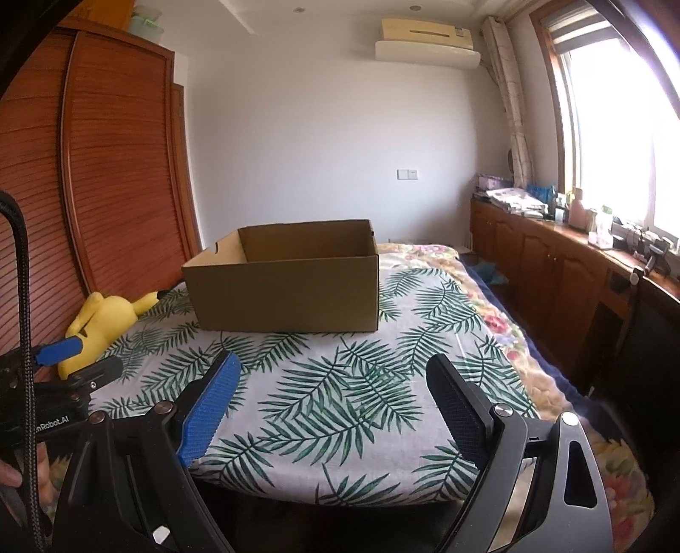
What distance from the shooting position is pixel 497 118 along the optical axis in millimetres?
1650

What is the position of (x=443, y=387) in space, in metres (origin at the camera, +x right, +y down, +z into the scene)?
(0.044, 0.042, 0.091)

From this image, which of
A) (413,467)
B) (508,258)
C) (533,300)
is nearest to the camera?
(413,467)

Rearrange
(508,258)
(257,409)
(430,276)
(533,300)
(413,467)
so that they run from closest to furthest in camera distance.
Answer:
(413,467) → (257,409) → (430,276) → (533,300) → (508,258)

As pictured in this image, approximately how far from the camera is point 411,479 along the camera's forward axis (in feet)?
0.575

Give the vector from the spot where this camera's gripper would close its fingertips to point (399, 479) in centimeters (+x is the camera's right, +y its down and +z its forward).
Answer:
(5.8, 13.8, 4.8)

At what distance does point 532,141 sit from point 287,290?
7.113ft

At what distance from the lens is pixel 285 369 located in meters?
0.327

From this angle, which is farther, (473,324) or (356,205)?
(356,205)

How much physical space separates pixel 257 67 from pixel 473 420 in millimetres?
2573

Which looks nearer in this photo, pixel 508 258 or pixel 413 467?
pixel 413 467

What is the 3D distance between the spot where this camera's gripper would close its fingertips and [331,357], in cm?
22.5

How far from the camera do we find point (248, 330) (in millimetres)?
406

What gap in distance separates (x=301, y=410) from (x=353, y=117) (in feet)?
7.089

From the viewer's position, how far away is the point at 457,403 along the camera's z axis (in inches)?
3.13

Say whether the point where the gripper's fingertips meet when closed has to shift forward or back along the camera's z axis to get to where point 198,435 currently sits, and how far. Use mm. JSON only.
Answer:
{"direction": "back", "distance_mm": 61}

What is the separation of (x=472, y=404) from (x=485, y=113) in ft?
8.351

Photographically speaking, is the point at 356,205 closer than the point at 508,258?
No

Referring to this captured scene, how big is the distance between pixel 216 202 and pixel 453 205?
2.153m

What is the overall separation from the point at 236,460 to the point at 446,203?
232.1cm

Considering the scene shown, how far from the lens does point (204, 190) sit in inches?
84.82

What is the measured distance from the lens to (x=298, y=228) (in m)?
0.561

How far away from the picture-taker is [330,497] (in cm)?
17.1

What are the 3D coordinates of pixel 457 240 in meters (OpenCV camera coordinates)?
(1.149, -0.379, 2.199)

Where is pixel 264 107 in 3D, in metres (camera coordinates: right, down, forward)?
(-0.588, -1.481, 1.813)

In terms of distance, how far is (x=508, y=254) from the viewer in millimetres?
1506

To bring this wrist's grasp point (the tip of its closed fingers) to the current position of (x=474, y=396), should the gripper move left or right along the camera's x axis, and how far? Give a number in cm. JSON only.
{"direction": "right", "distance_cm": 4.9}
